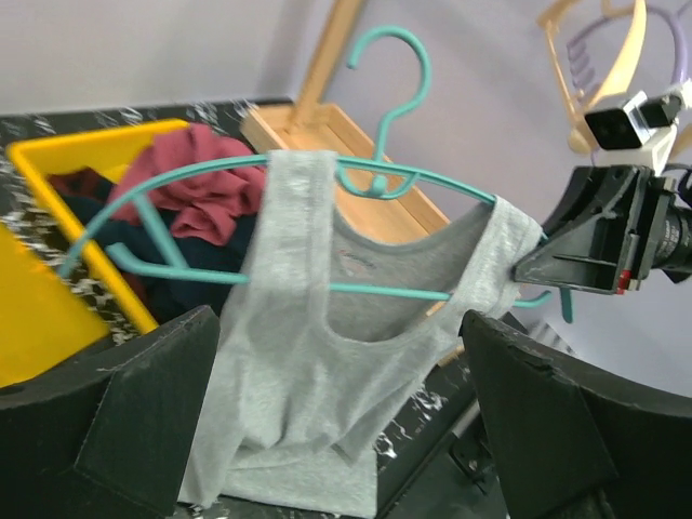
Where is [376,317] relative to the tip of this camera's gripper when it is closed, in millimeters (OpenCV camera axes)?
(27, 26, 207)

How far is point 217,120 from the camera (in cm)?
80.6

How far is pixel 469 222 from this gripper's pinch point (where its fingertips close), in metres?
0.20

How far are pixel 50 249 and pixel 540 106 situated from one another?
2.543 feet

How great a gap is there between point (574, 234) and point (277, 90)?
31.42 inches

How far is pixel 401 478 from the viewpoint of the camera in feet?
1.71

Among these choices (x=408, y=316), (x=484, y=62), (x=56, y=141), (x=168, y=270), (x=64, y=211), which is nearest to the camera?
(x=168, y=270)

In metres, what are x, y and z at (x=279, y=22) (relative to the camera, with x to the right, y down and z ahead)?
(-0.131, -0.465, 0.804)

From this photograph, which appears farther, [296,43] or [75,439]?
[296,43]

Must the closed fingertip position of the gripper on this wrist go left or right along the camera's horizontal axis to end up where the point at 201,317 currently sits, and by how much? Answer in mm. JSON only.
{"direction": "left", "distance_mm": 44}

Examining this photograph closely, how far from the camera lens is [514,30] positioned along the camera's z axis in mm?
716

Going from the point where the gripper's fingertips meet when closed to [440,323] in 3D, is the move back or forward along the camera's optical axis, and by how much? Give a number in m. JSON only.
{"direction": "forward", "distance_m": 0.177}

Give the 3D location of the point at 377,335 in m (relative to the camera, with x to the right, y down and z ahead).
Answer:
(0.026, 0.062, 0.363)

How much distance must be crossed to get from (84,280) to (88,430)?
1.658ft

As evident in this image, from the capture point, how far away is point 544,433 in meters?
0.09

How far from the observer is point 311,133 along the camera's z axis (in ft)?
2.97

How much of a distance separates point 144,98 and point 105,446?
2.619 ft

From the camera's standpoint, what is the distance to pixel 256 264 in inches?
11.11

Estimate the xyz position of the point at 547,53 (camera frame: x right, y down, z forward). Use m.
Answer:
(0.333, -0.350, 0.695)

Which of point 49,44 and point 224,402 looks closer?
point 224,402

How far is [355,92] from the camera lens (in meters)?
0.96

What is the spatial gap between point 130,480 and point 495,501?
58.6 centimetres

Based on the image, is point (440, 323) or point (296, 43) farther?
point (296, 43)

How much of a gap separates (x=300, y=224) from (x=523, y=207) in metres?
0.64

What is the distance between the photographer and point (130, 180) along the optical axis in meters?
0.50

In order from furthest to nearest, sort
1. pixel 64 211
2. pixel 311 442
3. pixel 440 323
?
pixel 64 211, pixel 311 442, pixel 440 323

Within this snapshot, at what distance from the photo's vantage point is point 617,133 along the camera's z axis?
1.108 feet
